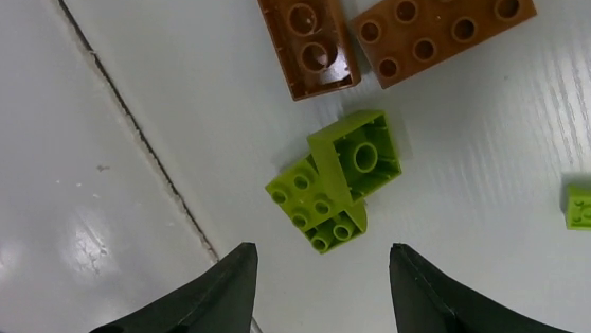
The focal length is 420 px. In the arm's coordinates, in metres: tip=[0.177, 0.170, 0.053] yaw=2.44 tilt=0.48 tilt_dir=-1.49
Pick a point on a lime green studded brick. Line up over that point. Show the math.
Lime green studded brick: pixel (354, 150)
Going straight down, the gripper lands at: (356, 196)
Offset right in the image ≈ -0.003 m
Offset up in the image ≈ 0.019 m
Image right, in the arm's axes = (cos(yaw), sin(yaw)) = (cos(2.44), sin(2.44)) = (-0.764, 0.645)
Image up, in the arm's axes = (-sin(yaw), cos(yaw)) = (-0.645, -0.764)
Move = offset right · image right + offset up · image up = -0.003 · (-0.764, 0.645) + 0.019 · (-0.645, -0.764) = (-0.010, -0.016) m
Target = tip + move = (0.177, 0.170) + (-0.010, -0.016) = (0.167, 0.154) m
Distance to move = √((-0.010)² + (-0.016)²) = 0.019 m
Lined up before moving (within 0.02 m)? 0.019 < 0.02, so yes
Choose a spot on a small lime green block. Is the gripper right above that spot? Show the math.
Small lime green block: pixel (589, 204)
Going straight down, the gripper lands at: (356, 196)
Offset right in the image ≈ 0.094 m
Offset up in the image ≈ 0.003 m
Image right, in the arm's axes = (cos(yaw), sin(yaw)) = (cos(2.44), sin(2.44)) = (-0.764, 0.645)
Image up, in the arm's axes = (-sin(yaw), cos(yaw)) = (-0.645, -0.764)
Move = offset right · image right + offset up · image up = 0.094 · (-0.764, 0.645) + 0.003 · (-0.645, -0.764) = (-0.074, 0.058) m
Target = tip + move = (0.177, 0.170) + (-0.074, 0.058) = (0.103, 0.228) m
Distance to move = √((-0.074)² + 0.058²) = 0.094 m
Lined up (within 0.02 m)? 0.094 ≥ 0.02, so no
